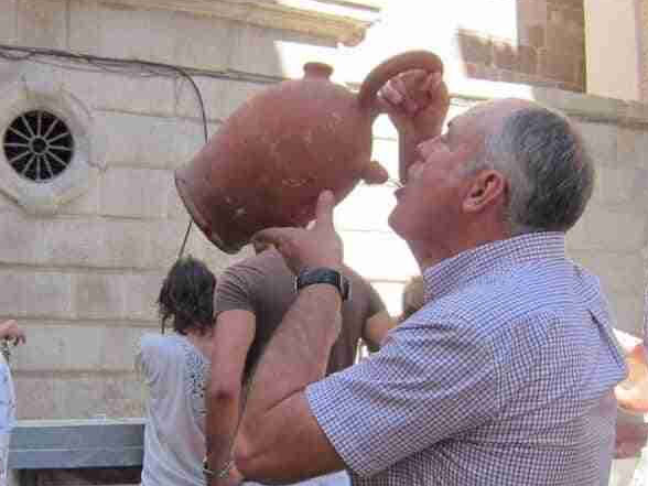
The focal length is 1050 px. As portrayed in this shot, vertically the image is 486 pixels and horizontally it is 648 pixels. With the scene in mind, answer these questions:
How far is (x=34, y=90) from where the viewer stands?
23.7 feet

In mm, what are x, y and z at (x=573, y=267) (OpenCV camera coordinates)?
(400, 40, 1721)

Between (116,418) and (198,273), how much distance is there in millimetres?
3749

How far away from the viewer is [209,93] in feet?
25.5

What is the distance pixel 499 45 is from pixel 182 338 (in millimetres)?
10405

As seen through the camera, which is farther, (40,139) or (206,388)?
(40,139)

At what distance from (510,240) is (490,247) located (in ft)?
0.11

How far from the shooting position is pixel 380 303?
11.4ft

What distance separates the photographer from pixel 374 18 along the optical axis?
8256mm

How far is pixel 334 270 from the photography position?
1.74m

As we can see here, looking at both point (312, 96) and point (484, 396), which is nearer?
point (484, 396)

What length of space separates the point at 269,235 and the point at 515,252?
0.46m

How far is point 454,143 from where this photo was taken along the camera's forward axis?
5.42 ft

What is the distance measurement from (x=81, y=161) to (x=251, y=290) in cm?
456

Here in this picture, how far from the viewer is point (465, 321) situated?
1476mm

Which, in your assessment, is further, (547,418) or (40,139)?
(40,139)

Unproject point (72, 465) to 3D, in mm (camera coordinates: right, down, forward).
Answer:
(-990, 875, 4055)

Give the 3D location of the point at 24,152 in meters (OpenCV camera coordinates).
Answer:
(-2.08, -0.63, 7.28)

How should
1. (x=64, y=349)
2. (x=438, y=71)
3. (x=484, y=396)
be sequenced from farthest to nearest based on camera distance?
(x=64, y=349), (x=438, y=71), (x=484, y=396)

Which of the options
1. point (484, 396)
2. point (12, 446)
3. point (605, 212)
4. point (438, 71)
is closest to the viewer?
point (484, 396)

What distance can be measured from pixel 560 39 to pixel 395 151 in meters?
6.53

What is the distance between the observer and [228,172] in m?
2.08

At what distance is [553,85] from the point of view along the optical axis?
13.7m
